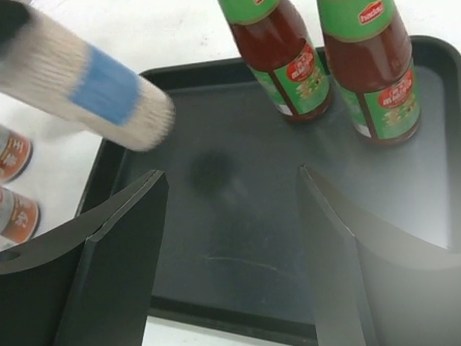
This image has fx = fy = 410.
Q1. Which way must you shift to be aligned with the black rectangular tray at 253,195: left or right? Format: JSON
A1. {"estimate": "right"}

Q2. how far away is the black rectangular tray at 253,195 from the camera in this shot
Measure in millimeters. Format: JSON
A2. {"estimate_mm": 350}

